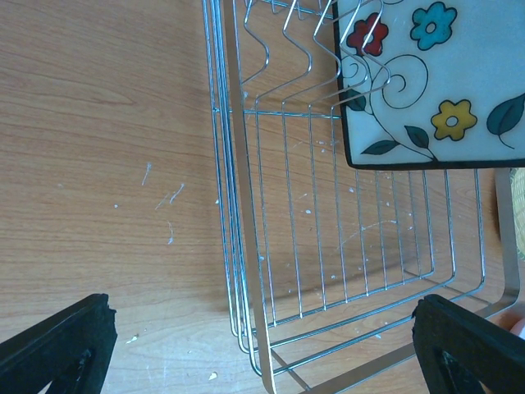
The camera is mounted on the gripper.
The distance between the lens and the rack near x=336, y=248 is 14 inches.
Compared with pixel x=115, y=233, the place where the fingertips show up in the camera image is lower.
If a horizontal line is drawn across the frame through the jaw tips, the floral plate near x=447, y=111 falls above it.
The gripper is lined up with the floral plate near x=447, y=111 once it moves 6 inches right and 1 inch up.
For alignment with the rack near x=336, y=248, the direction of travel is right.
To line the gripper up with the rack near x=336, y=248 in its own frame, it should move 3 inches right and 5 inches down.
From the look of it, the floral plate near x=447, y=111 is 10 inches from the camera.
